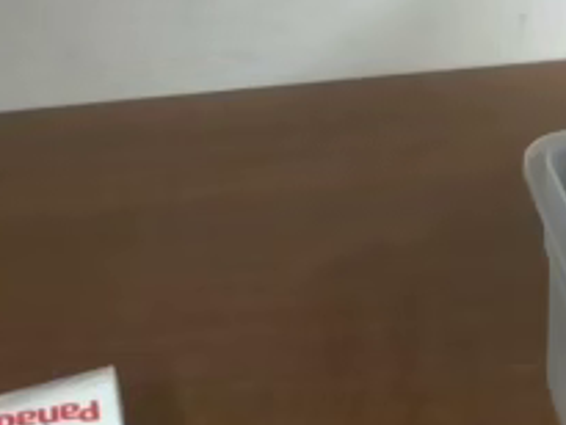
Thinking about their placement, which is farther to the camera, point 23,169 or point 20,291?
point 23,169

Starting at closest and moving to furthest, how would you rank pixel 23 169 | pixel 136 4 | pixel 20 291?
pixel 20 291, pixel 23 169, pixel 136 4

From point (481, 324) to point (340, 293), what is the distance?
0.07 m

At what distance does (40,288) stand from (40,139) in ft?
0.59

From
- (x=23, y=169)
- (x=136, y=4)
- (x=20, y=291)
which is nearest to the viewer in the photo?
(x=20, y=291)

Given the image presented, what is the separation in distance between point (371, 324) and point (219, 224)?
11.9cm

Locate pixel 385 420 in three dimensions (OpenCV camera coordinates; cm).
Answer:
(3.9, 7.9, 34.1)

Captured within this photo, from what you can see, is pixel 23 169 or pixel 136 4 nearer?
pixel 23 169

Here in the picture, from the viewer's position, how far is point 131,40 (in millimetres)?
614

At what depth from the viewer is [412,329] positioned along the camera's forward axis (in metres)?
0.39

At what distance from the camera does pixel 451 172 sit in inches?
19.63

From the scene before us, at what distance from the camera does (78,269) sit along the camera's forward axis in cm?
45.3

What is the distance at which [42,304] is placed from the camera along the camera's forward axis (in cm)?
43.0

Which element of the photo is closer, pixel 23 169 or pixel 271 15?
pixel 23 169

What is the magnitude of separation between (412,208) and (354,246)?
46 mm

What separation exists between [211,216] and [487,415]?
0.20 meters

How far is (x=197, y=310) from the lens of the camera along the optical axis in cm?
41.3

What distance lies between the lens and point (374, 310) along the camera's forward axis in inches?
15.73

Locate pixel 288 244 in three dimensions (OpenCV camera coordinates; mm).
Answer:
(3, 16, 454)

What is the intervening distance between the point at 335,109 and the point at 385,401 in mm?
276

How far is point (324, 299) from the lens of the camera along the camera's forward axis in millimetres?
412

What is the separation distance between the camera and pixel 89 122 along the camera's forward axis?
61.0cm

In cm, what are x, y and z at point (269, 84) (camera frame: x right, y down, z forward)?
(-1.0, -9.0, 63.0)
